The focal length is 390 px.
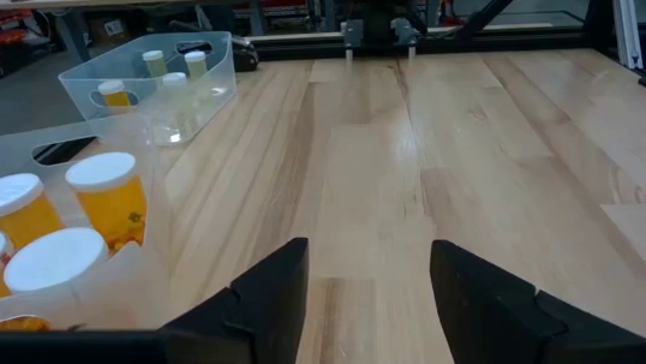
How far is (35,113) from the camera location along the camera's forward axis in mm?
3022

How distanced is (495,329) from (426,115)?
1.399ft

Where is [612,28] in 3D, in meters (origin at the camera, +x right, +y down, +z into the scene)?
(0.457, -0.243, 0.592)

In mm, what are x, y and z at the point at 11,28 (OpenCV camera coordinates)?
(-2911, -1435, 3794)

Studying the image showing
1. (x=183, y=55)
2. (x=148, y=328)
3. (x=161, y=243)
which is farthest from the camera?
(x=183, y=55)

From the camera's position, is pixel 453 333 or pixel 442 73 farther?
pixel 442 73

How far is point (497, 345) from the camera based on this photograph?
0.226 ft

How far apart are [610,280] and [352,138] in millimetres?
274

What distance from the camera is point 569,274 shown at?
0.841 ft

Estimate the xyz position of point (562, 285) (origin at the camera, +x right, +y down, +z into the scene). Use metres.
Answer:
(0.161, 0.069, 0.249)

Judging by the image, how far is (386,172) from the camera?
37.8cm

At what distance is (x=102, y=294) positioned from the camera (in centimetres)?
20.8

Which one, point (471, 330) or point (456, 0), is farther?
point (456, 0)

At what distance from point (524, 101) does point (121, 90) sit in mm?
474

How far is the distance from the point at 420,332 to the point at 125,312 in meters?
0.17

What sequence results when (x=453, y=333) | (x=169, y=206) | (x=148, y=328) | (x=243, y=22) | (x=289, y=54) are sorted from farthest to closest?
(x=243, y=22), (x=289, y=54), (x=169, y=206), (x=148, y=328), (x=453, y=333)

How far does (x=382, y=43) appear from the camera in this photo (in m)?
0.67

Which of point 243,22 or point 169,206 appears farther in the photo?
point 243,22

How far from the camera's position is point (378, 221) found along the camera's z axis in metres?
0.32

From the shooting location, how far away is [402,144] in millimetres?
417

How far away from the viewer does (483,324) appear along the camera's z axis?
0.07 m

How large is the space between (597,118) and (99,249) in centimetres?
50.2

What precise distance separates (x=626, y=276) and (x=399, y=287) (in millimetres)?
154
